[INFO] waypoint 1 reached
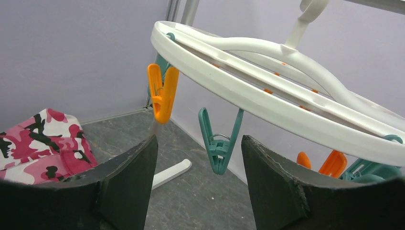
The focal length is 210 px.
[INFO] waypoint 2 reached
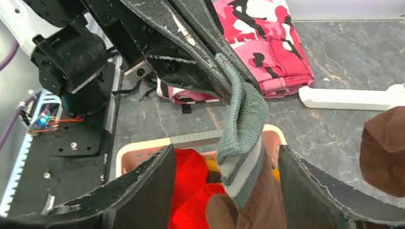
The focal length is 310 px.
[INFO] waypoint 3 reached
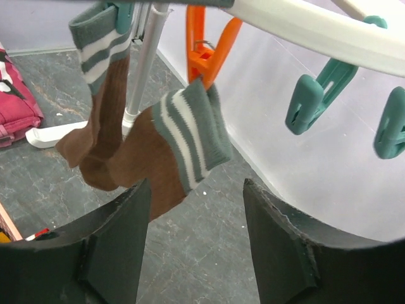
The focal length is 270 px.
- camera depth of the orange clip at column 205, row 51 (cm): 15.7
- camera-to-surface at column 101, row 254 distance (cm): 7.4
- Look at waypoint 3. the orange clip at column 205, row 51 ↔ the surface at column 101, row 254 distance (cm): 12.3
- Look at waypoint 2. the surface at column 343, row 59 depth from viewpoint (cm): 60.6
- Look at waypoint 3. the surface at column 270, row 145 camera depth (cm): 61.8
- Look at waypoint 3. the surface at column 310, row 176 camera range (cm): 56.9
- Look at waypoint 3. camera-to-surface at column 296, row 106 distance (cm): 15.8
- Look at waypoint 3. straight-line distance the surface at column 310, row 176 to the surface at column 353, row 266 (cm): 55.9
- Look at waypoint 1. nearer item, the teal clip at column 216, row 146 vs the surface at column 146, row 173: surface at column 146, row 173
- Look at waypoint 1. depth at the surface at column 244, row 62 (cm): 21.0
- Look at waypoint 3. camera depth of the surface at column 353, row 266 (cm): 4.7
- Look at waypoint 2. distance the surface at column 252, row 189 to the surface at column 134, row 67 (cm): 11.7
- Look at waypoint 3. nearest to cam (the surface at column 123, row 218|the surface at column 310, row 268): surface at column 310, row 268
